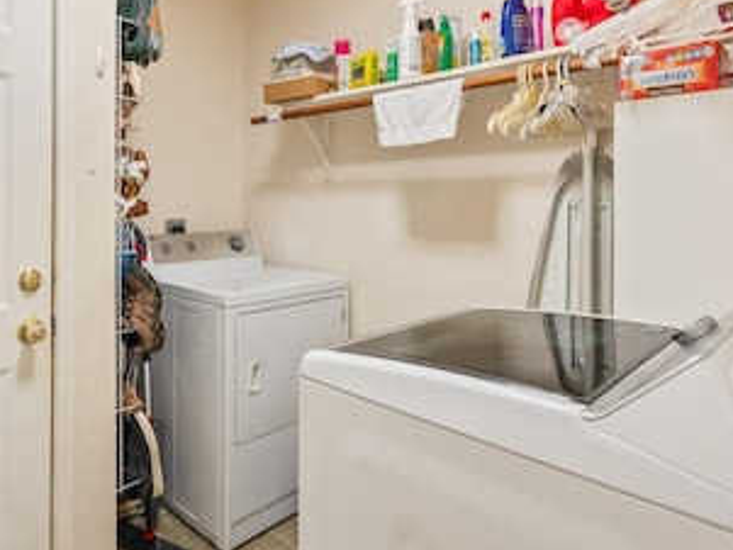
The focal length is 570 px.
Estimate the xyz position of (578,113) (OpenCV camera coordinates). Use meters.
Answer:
(0.61, -0.50, 1.82)

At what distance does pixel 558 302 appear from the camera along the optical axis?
2003 millimetres

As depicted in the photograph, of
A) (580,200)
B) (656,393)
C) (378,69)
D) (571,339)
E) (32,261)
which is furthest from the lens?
(378,69)

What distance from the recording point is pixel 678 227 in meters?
1.46

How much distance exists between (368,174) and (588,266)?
1071 mm

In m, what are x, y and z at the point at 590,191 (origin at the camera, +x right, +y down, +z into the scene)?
(0.64, -0.27, 1.83)

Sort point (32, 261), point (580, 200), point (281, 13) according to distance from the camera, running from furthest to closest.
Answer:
1. point (281, 13)
2. point (580, 200)
3. point (32, 261)

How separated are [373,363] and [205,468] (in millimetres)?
1536

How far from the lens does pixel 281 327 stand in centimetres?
228

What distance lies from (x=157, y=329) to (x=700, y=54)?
182cm

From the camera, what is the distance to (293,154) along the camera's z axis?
281 centimetres

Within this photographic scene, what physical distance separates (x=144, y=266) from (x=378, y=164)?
3.61 ft

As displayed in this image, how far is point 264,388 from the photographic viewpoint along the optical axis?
88.4 inches

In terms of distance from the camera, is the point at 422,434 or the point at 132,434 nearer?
the point at 422,434

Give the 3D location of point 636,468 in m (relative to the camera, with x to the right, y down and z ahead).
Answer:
(0.29, 0.21, 0.74)

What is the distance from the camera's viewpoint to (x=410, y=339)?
117cm

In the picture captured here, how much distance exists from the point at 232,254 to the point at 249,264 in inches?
4.1

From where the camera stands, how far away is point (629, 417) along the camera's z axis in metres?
0.76

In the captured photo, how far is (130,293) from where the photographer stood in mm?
2029

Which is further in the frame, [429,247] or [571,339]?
[429,247]

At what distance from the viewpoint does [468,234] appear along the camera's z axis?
7.57 ft

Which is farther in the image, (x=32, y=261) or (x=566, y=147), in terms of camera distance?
(x=566, y=147)

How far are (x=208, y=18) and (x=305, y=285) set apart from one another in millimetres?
1588
